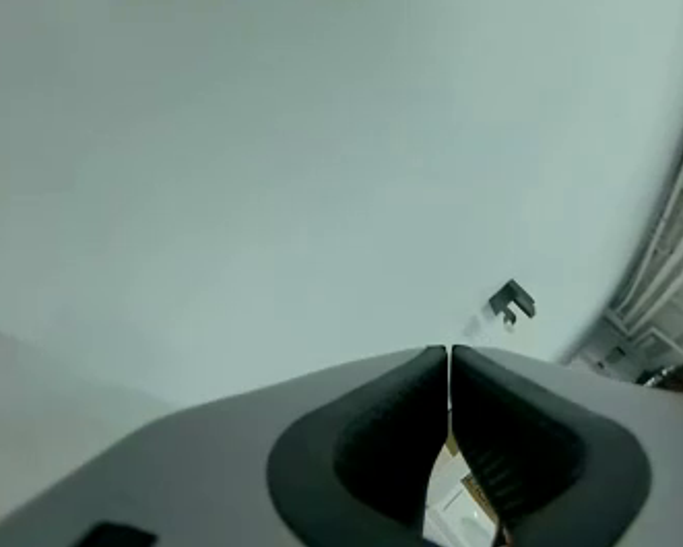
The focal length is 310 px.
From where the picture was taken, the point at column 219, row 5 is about 0.213 meters away.
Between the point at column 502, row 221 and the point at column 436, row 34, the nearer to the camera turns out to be the point at column 436, row 34.
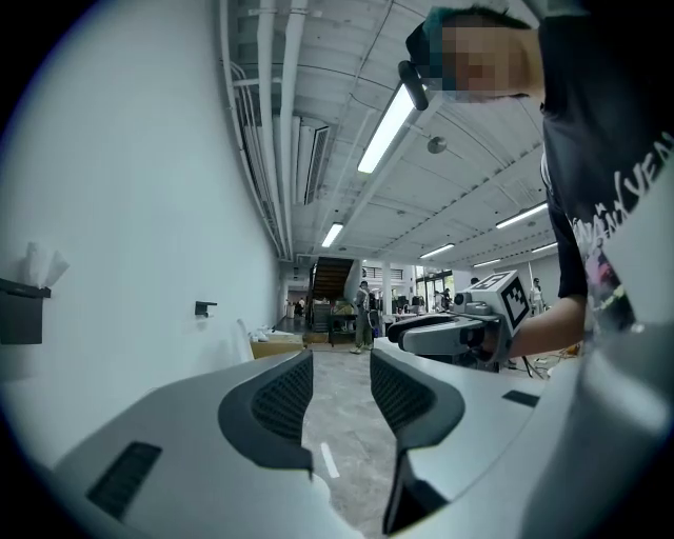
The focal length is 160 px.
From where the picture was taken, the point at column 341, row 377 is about 2.220 meters away.
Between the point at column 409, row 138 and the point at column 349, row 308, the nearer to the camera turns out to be the point at column 409, row 138.
